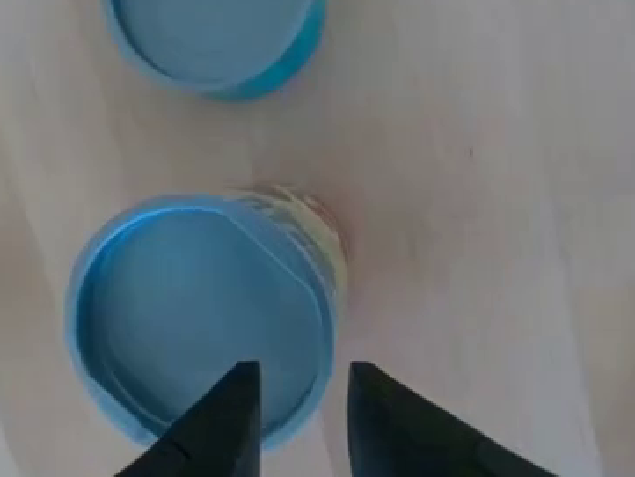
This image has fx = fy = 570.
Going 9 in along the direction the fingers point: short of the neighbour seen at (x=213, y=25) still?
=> no
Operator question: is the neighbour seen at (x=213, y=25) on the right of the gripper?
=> no
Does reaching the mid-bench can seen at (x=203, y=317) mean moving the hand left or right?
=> left
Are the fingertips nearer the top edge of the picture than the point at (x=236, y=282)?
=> no
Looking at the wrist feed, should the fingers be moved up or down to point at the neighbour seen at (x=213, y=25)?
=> up
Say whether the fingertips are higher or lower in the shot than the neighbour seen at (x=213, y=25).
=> lower
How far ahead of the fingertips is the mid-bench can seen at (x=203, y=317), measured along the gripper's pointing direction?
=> 1.1 in
